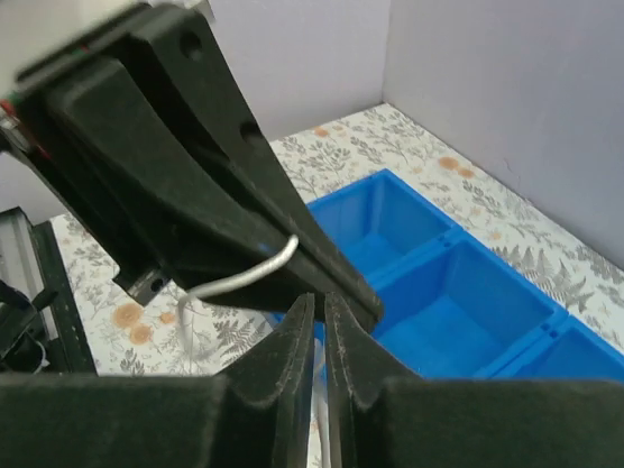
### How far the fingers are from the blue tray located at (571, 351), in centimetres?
42.7

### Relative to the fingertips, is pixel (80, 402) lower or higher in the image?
lower

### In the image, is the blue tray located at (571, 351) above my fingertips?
no

